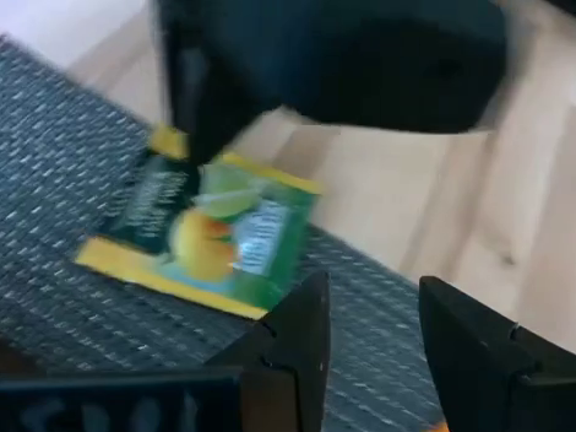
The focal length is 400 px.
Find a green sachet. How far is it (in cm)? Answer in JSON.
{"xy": [200, 237], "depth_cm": 16.1}
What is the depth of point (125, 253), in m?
0.153
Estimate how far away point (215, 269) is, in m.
0.158
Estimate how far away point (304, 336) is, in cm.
7.1
